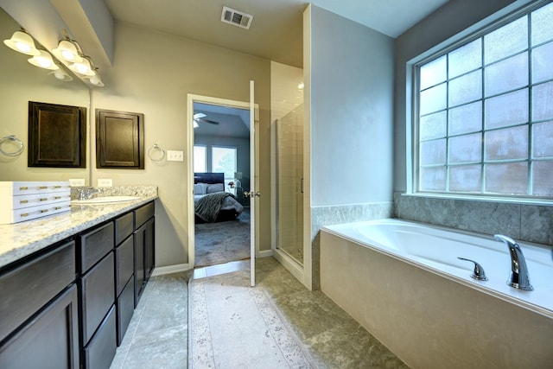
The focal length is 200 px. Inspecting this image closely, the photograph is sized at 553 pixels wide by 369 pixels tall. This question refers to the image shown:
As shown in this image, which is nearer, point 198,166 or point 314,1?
point 314,1

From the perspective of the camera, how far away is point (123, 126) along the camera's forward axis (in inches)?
79.2

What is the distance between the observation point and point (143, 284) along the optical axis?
5.60 feet

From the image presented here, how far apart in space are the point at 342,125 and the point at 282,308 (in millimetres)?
1734

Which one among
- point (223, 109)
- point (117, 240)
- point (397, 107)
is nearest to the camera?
point (117, 240)

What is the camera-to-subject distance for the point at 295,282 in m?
2.02

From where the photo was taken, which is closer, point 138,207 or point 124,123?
point 138,207

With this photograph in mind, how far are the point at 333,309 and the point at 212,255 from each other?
1.74 meters

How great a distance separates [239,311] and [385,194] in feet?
6.24

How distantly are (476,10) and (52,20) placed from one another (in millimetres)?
3225

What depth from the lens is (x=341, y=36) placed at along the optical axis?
1.96 meters

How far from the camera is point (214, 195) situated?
4648mm

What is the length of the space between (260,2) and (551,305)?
259cm

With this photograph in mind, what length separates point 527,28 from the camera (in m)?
1.50

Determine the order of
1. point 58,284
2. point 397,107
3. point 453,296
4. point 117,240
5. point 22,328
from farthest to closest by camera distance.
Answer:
1. point 397,107
2. point 117,240
3. point 453,296
4. point 58,284
5. point 22,328

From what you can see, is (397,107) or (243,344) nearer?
(243,344)

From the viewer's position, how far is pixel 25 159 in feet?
4.28

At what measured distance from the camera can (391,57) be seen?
2.26 meters

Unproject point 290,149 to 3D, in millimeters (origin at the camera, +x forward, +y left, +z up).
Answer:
(2574, -185, 459)

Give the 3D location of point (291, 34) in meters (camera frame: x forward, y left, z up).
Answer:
(2.18, -0.17, 1.65)

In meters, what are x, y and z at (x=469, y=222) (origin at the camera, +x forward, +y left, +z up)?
(1.71, -1.66, -0.33)

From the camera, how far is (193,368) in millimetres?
1089

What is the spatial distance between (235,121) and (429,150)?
5217 mm
